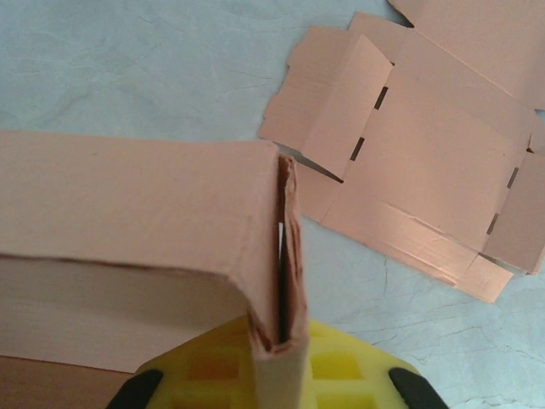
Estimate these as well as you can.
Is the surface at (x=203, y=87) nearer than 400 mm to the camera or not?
yes
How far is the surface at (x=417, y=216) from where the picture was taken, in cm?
approx. 28.2 cm
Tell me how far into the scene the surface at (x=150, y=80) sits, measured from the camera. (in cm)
approx. 24.3 cm
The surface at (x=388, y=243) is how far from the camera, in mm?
approx. 283 mm
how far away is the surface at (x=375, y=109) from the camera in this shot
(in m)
approx. 0.266 m
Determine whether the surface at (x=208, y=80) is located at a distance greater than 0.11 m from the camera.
yes
